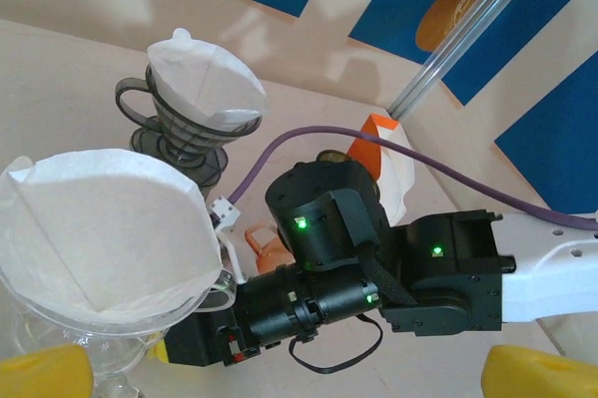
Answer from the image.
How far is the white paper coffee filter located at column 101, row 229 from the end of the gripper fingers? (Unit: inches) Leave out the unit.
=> 6
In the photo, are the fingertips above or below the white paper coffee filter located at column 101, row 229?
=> below
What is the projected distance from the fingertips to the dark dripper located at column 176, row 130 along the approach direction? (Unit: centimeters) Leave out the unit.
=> 26
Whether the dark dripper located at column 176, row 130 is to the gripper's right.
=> no
